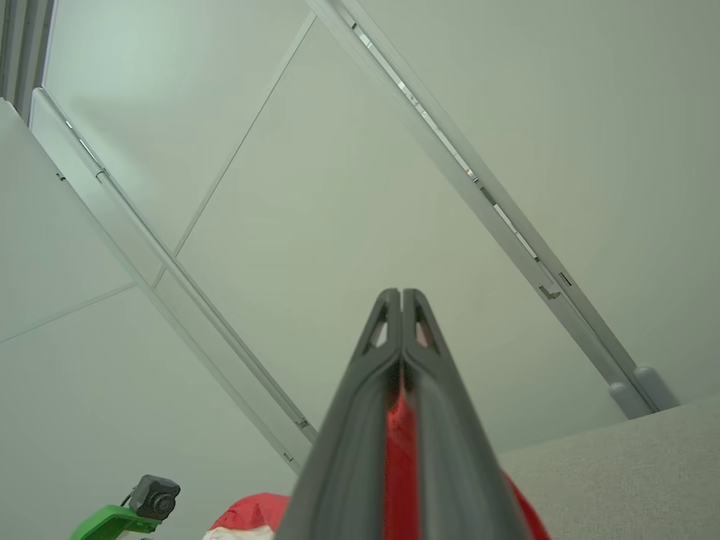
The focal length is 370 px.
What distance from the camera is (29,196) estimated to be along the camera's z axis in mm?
1137

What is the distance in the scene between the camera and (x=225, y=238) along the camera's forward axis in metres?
1.04

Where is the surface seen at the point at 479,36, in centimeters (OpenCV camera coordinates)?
(20.4, -39.9, 61.0)

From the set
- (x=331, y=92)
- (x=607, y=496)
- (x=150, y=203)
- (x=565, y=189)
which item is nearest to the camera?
(x=607, y=496)

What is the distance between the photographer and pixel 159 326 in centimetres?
118.4

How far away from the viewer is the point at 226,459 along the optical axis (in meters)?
1.10

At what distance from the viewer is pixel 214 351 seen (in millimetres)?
1202

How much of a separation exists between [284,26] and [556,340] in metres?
0.84

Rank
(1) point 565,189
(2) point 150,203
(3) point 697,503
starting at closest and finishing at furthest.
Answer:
(3) point 697,503 < (1) point 565,189 < (2) point 150,203

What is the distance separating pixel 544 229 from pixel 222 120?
2.498ft

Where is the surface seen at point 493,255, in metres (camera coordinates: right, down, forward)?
(0.270, -0.029, 0.728)

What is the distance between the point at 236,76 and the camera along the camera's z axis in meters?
0.84

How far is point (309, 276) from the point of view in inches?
37.68

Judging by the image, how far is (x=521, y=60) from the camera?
595 millimetres

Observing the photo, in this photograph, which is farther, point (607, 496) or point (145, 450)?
point (145, 450)

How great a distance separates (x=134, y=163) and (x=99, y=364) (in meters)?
0.57

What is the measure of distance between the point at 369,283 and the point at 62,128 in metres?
1.08

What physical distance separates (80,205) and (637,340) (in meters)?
1.55

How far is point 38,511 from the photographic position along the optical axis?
86.1cm

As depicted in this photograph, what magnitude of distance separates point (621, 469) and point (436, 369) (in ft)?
1.48

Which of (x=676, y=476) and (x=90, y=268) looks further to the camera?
(x=90, y=268)

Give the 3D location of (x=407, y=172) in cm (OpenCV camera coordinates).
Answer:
(9.8, -19.9, 74.8)

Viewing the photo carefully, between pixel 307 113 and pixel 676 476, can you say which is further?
pixel 307 113
